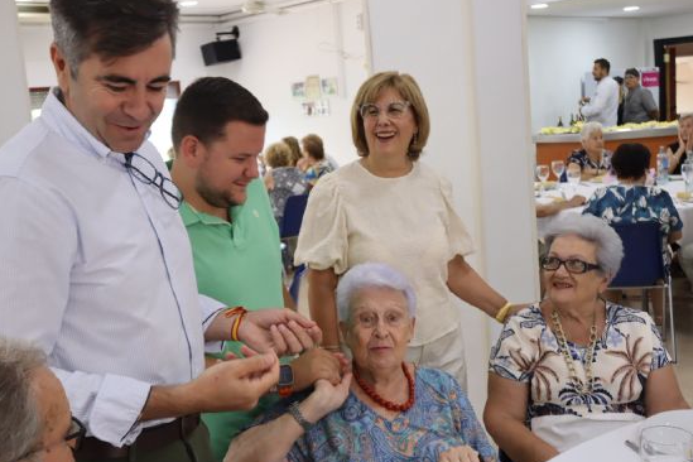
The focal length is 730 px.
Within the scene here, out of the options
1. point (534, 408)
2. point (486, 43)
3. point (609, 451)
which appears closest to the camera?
point (609, 451)

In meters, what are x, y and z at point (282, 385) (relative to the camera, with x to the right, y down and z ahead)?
(-0.17, 0.41, 1.92)

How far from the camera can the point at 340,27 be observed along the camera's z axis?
38.8ft

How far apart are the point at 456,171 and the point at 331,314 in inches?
52.1

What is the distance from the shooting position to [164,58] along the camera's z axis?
52.9 inches

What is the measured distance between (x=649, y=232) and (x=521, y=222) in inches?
58.4

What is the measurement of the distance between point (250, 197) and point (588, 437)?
4.08ft

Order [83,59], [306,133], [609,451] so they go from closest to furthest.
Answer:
[83,59], [609,451], [306,133]

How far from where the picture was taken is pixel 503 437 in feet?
7.32

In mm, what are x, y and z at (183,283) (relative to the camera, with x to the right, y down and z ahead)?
(-333, 107, 1485)

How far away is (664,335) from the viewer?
5.22 m

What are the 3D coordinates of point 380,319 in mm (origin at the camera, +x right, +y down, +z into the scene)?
(101, 264, 2158)

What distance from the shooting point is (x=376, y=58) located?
356 cm

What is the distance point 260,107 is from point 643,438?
3.96 feet

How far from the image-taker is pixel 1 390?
101 cm

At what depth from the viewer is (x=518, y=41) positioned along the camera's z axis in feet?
11.0

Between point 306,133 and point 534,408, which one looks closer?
point 534,408

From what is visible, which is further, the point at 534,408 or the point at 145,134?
the point at 534,408

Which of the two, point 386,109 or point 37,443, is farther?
point 386,109

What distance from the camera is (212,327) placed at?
1727 mm

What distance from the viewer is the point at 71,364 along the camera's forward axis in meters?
1.32

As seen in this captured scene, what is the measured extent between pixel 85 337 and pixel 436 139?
247cm

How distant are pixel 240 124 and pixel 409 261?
34.9 inches
